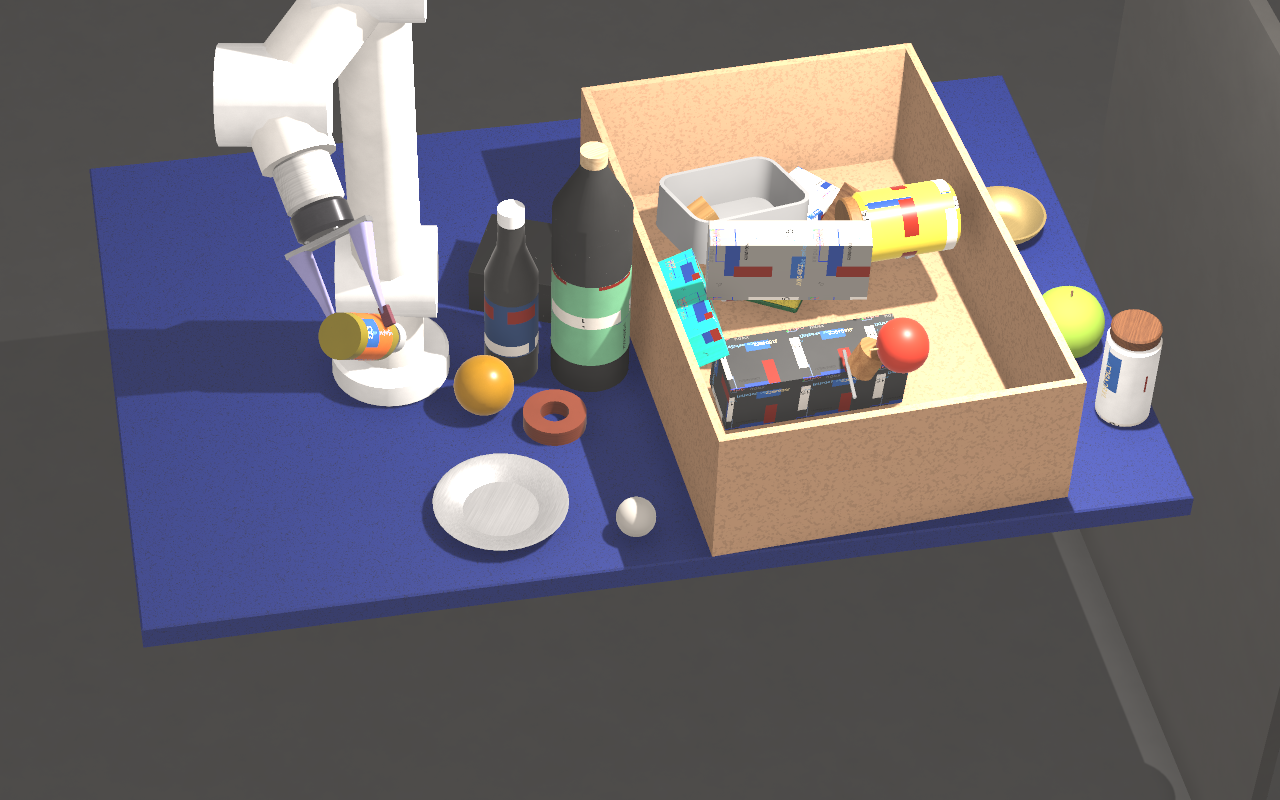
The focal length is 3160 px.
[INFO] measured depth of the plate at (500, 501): 11 ft
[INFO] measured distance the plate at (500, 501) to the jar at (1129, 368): 2 ft
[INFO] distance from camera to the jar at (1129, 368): 11 ft
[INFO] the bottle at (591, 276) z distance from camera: 11 ft
